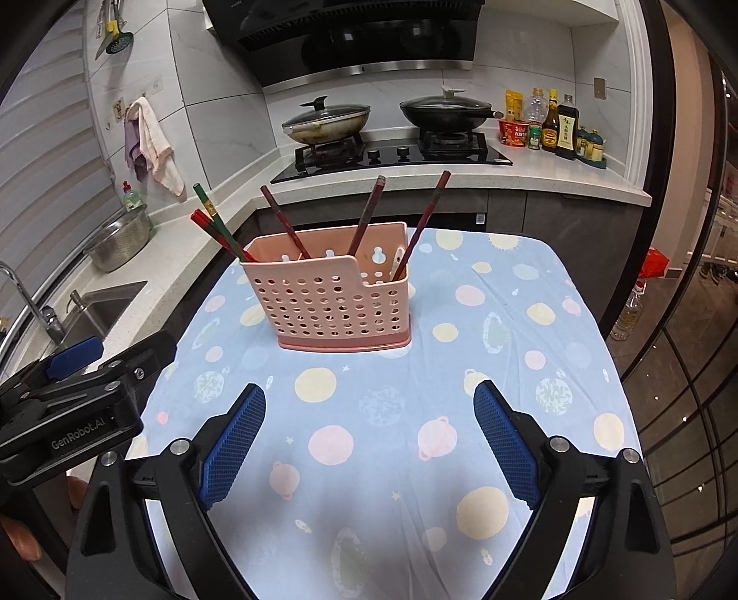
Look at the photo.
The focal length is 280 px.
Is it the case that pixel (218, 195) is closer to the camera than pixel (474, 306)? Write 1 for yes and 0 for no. 0
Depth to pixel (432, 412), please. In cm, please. 29.0 cm
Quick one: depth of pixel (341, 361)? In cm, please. 35.8 cm
